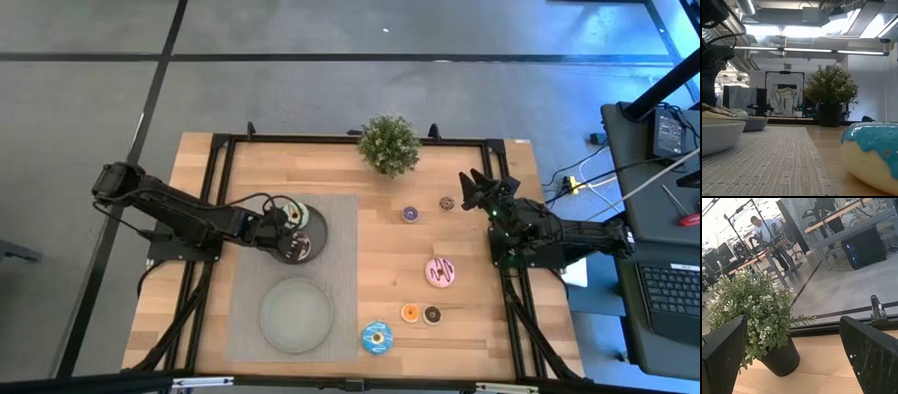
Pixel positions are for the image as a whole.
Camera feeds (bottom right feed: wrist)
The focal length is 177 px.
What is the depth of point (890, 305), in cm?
139.9
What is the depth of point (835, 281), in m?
2.274
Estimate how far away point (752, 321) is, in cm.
26.7
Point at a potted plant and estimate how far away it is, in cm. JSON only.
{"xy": [755, 315], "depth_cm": 27.0}
